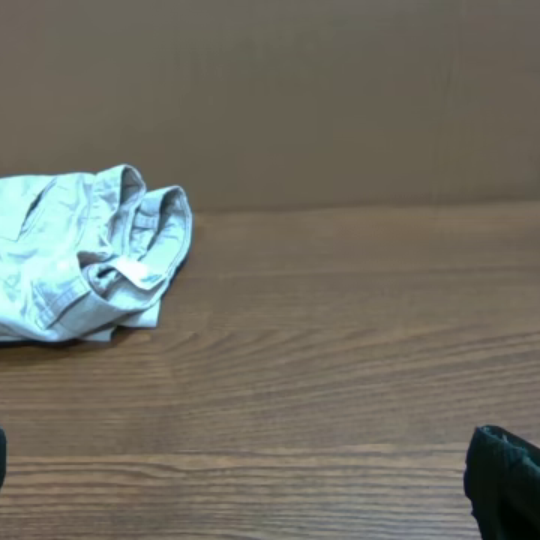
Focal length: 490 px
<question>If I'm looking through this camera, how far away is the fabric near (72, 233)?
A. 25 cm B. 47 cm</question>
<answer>B</answer>
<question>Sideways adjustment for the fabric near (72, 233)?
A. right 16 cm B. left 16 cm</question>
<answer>B</answer>
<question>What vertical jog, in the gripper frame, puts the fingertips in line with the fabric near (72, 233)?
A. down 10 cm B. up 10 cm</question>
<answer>A</answer>
